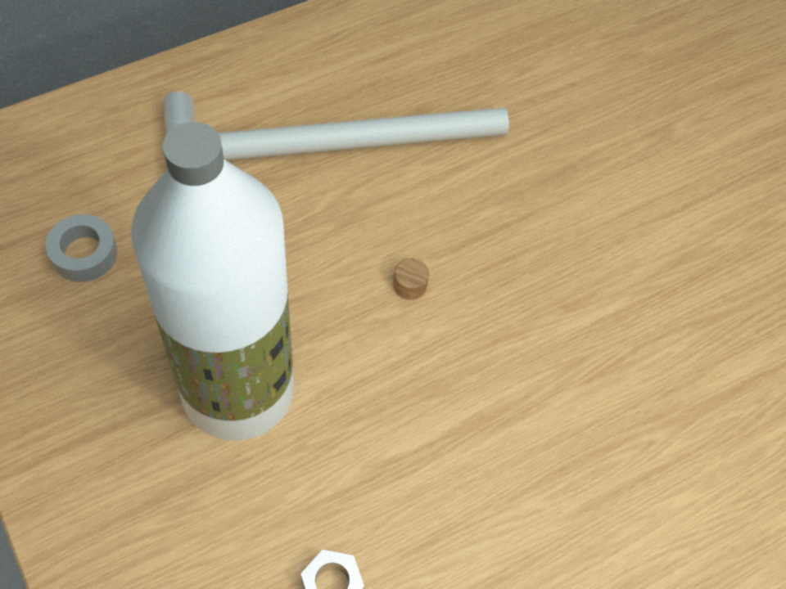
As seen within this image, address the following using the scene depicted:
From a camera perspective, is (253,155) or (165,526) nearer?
(165,526)

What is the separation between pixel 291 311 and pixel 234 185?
0.946 feet

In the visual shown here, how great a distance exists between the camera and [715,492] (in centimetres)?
78.0

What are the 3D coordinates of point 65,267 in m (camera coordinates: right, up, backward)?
(-0.264, 0.022, -0.821)

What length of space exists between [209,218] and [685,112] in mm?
571

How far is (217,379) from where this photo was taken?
68.0 cm

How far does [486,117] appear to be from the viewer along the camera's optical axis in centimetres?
91.3

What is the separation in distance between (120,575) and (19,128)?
16.45 inches

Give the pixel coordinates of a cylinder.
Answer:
(410, 279)

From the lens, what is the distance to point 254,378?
27.22 inches

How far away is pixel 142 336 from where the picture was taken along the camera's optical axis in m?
0.816

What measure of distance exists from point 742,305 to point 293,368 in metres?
0.381

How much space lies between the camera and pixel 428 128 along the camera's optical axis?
0.906 metres

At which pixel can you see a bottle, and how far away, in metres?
[218, 285], 0.574 metres

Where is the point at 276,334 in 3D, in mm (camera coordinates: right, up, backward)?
(-76, -26, -667)

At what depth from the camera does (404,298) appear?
844 millimetres

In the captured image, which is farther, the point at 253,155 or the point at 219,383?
the point at 253,155

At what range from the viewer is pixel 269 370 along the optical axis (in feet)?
2.294
